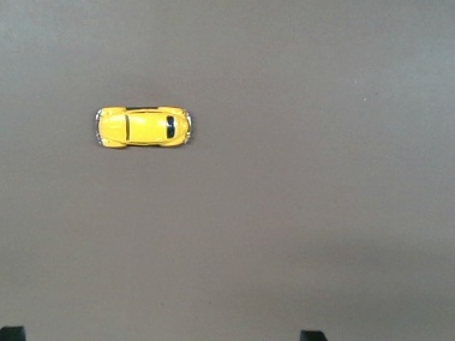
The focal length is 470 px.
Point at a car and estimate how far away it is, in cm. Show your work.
Pixel: (120, 126)
Edge pixels: (96, 127), (191, 127)
Span in pixels = 191 - 96 = 95 px
True span ≈ 11.1 cm
Depth = focal length * true span / span in pixels = 470 * 11.1 / 95 = 54.9 cm
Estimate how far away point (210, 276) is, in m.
0.586
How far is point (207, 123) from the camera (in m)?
0.563
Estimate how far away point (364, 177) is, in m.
0.567
